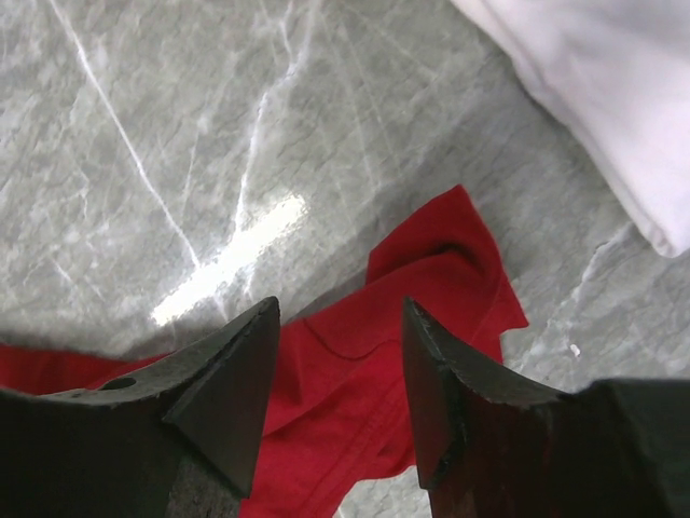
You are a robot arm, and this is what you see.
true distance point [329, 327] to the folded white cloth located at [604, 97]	0.154 m.
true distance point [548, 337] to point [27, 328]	0.299 m.
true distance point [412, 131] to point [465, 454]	0.166 m.
